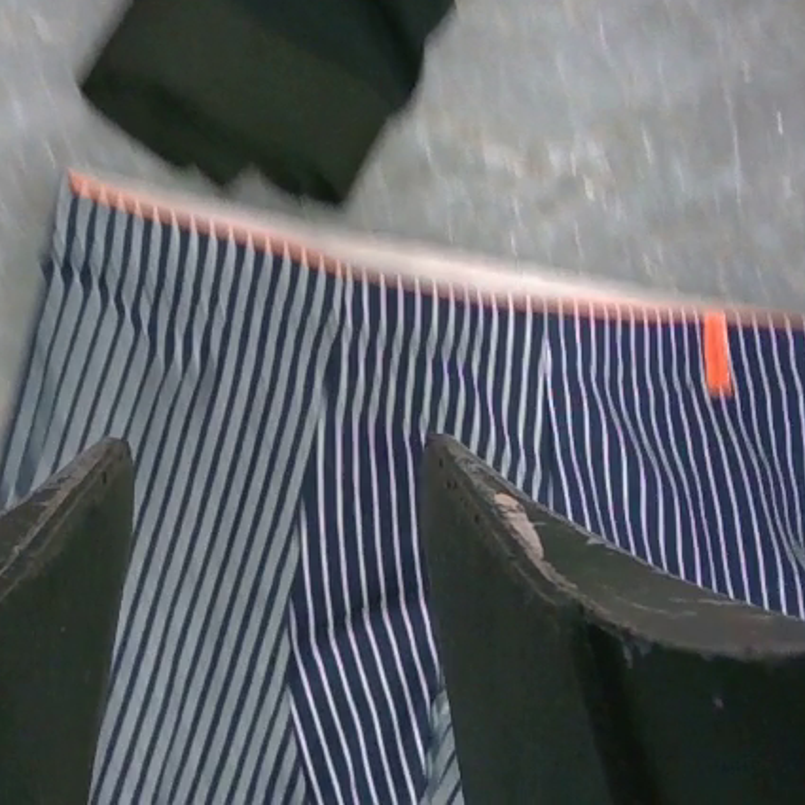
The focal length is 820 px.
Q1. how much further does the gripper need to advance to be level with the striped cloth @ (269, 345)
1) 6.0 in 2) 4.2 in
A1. 2) 4.2 in

